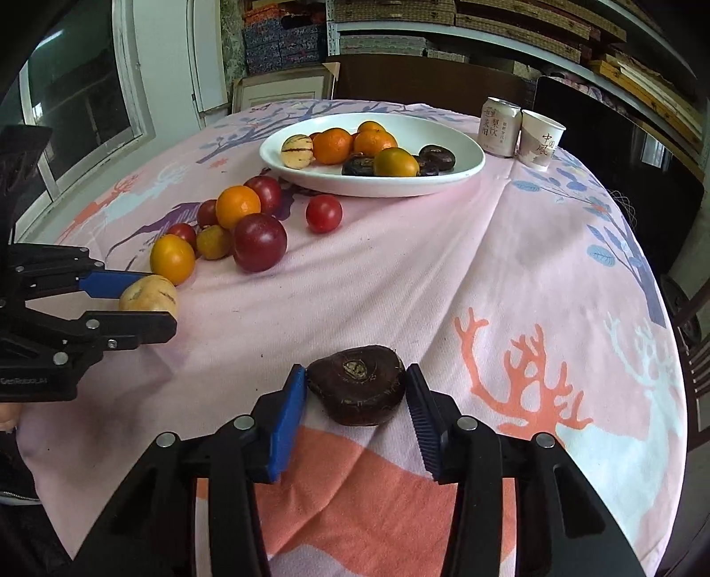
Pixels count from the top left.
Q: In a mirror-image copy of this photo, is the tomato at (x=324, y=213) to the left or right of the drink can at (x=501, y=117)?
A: right
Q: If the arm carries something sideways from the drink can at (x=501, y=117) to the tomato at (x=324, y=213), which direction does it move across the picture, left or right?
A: left
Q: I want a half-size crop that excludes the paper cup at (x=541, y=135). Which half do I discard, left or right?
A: right
